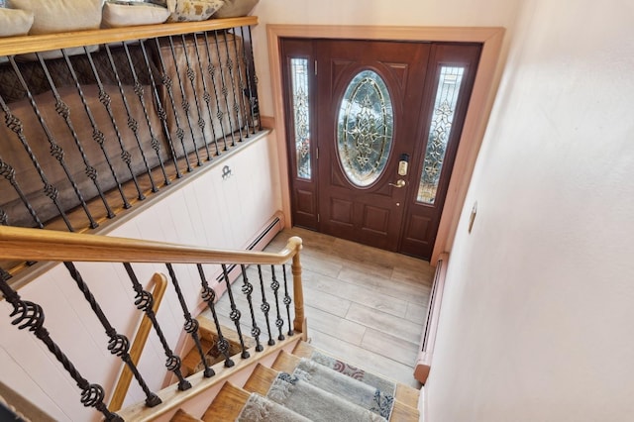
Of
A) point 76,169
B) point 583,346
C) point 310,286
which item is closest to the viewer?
point 583,346

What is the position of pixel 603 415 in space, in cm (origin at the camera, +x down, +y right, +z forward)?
(24, 34, 37)

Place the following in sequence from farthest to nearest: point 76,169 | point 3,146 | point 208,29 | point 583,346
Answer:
point 208,29, point 76,169, point 3,146, point 583,346

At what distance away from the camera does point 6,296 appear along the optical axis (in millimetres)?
646

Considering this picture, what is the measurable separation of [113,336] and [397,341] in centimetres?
218

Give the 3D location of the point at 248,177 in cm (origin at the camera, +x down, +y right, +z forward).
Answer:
(-33, -68, 309)

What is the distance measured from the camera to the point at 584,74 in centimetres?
62

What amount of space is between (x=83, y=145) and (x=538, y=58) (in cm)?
227

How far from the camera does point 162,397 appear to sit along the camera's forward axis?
1216mm

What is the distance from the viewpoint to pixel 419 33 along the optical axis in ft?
7.57

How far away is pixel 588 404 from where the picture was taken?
0.40 meters

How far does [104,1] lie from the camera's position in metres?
1.77

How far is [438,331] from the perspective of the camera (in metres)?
2.26

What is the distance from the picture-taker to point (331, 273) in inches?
126

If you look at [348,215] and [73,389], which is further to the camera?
[348,215]

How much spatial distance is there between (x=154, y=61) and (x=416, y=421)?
9.41 feet

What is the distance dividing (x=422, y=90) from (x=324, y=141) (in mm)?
1011

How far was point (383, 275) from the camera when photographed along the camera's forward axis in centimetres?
316

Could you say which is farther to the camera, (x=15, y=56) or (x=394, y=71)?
(x=394, y=71)

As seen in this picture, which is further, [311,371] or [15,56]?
[311,371]

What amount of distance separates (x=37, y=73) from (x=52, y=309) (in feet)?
3.86

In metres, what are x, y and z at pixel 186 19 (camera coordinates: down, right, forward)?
(-1.31, -0.89, 2.14)

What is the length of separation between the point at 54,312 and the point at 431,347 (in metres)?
2.33
